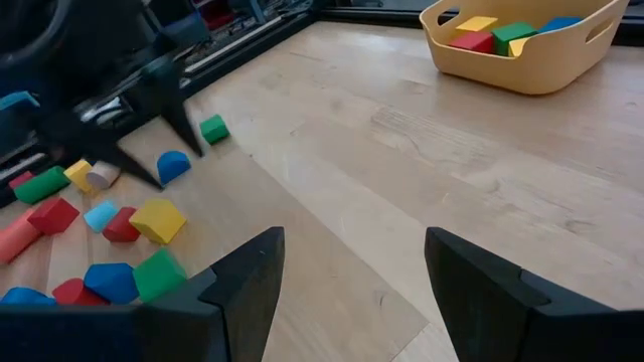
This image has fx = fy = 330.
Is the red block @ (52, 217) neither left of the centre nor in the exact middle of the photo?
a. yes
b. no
b

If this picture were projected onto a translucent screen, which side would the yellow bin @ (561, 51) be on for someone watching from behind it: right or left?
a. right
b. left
b

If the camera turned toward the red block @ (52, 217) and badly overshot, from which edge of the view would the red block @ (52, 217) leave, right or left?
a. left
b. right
b

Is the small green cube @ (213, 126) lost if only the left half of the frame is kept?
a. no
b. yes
a

